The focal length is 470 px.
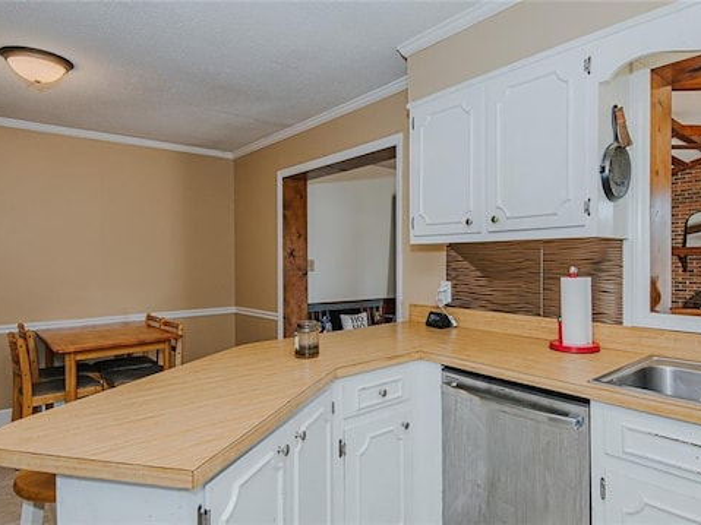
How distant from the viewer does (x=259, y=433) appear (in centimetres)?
120

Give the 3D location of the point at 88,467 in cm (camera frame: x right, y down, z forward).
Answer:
(-54, 42, 103)

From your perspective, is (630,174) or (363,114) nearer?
(630,174)

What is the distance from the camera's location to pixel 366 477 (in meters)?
1.79

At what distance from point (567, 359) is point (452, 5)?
1.60 meters

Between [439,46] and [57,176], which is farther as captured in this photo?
[57,176]

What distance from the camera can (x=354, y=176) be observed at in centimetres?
502

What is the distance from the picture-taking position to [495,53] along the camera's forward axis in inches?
81.0

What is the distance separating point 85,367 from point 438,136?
3.08 meters

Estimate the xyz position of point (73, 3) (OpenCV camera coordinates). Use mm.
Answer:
(-1194, -1128, 2162)

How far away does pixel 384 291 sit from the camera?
16.9ft

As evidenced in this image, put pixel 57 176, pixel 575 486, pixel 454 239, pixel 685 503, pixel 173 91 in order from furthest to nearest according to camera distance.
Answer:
pixel 57 176
pixel 173 91
pixel 454 239
pixel 575 486
pixel 685 503

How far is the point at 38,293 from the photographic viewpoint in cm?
409

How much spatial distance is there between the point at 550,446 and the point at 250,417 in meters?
0.95

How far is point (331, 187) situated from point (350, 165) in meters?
1.22

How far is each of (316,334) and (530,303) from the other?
1.03m

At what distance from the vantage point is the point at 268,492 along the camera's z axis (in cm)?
129

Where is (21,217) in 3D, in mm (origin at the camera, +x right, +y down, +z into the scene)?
(-2624, -365, 4027)

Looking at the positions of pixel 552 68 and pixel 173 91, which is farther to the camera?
pixel 173 91

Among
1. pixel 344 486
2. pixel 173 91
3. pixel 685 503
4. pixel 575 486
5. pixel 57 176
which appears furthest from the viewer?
pixel 57 176

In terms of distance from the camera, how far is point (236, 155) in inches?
196

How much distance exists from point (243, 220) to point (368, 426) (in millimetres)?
3468

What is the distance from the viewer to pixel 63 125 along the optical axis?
410cm
